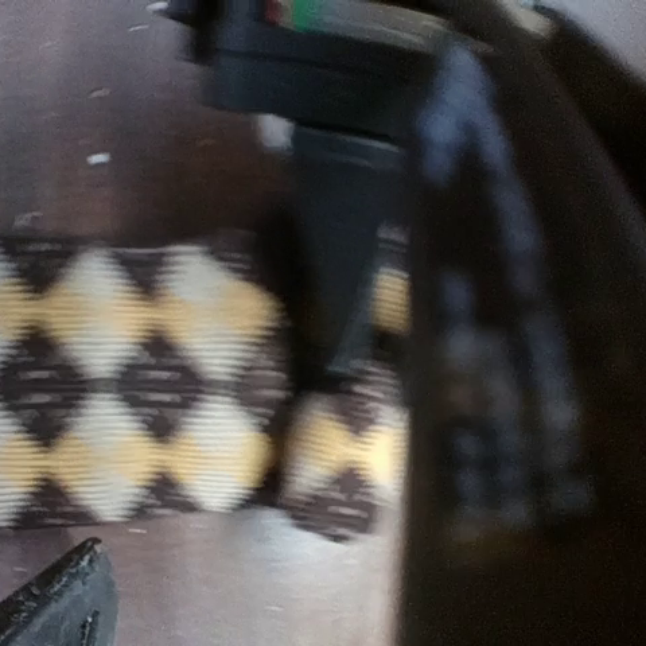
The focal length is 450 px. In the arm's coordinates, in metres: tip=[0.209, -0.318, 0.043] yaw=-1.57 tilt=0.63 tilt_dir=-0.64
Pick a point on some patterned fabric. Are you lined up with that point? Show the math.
Patterned fabric: pixel (50, 382)
Spot straight below the gripper: (250, 521)
Error right in the picture ≈ -0.056 m
Error up in the picture ≈ 0.042 m
Picture right, in the arm's axes = (cos(yaw), sin(yaw)) = (cos(-1.57), sin(-1.57)) = (0.001, -1.000)
Picture up, in the arm's axes = (-sin(yaw), cos(yaw)) = (1.000, 0.001)
Move = error right · picture right + error up · picture up = -0.056 · (0.001, -1.000) + 0.042 · (1.000, 0.001) = (0.042, 0.056) m
Goal = tip + move = (0.209, -0.318) + (0.042, 0.056) = (0.251, -0.262) m
Distance to move = √(0.042² + 0.056²) = 0.070 m
Lined up (within 0.02 m)? 0.070 ≥ 0.02, so no
